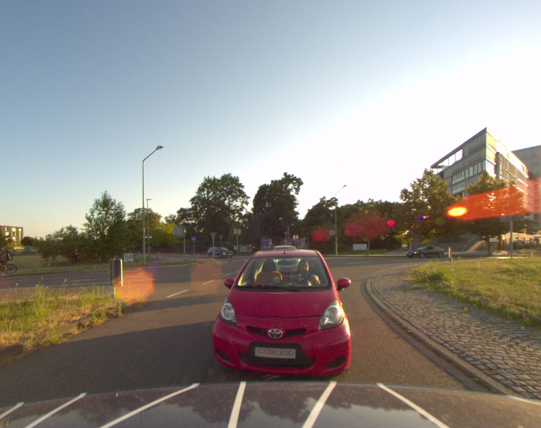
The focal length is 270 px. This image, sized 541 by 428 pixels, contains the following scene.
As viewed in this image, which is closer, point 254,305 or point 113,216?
point 254,305

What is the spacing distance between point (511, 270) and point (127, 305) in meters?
15.4

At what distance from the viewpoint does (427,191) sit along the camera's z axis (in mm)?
43527

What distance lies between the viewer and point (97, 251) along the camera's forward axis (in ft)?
86.6

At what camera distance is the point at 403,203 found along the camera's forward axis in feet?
153

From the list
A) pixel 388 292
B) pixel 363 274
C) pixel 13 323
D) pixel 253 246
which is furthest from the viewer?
pixel 253 246

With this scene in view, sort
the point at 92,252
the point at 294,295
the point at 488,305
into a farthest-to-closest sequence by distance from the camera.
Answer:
the point at 92,252, the point at 488,305, the point at 294,295

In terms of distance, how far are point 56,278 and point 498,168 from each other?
9664cm

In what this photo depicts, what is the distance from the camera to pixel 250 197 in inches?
2836

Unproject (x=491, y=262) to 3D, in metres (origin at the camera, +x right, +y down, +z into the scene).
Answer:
(13.84, 3.18, 18.22)

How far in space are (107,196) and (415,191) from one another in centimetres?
4477

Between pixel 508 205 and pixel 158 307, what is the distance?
173 feet

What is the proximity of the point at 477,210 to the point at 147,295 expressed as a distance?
49787 millimetres

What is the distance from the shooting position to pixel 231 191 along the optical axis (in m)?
67.0

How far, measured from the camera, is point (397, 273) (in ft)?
46.8

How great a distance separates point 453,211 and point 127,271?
136 ft

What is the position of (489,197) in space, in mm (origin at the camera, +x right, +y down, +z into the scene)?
(31411, -2080, 43036)

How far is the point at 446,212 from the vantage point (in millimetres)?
39580

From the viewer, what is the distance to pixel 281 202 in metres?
48.2

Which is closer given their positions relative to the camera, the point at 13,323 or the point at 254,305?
the point at 254,305

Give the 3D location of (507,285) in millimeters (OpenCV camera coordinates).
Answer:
(7096, 2210, 8658)

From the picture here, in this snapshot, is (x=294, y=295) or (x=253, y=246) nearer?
(x=294, y=295)

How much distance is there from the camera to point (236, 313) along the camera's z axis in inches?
121
